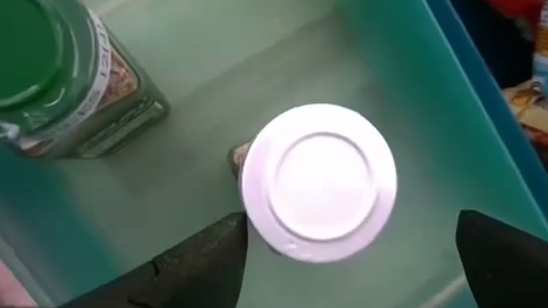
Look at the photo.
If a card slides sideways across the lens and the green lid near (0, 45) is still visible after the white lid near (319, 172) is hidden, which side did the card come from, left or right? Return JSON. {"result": "right"}
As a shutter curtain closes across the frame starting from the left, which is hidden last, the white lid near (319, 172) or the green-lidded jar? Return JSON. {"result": "the white lid"}
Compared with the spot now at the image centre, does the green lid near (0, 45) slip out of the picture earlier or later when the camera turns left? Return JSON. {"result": "later"}
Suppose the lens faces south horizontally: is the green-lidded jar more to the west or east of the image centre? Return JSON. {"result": "east"}
